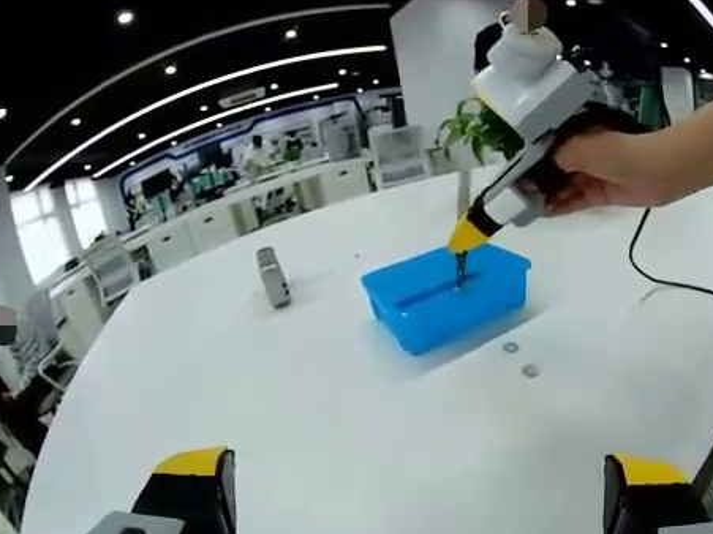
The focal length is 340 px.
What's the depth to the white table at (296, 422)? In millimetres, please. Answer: 279 millimetres
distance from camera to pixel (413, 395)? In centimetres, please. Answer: 27 centimetres
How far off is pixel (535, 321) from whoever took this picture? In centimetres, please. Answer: 32 centimetres
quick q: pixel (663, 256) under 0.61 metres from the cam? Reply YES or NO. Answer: YES
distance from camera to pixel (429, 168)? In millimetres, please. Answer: 2856 millimetres
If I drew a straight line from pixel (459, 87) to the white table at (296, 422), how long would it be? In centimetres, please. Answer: 308 centimetres
